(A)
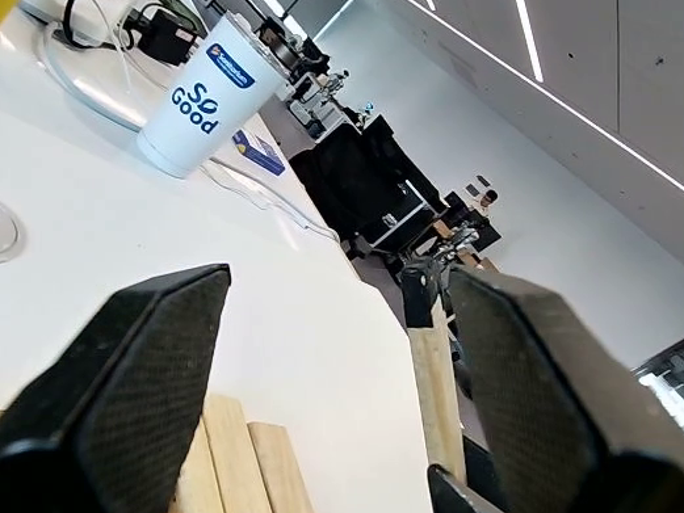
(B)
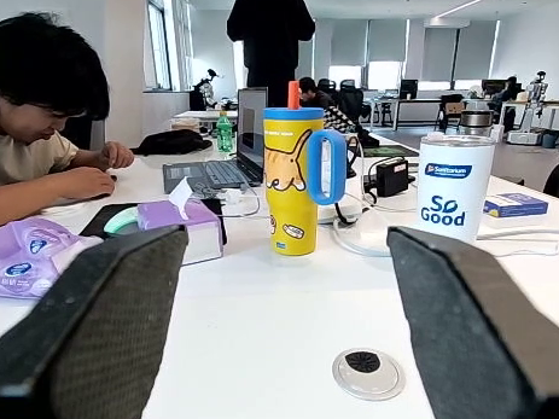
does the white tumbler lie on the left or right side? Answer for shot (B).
Right
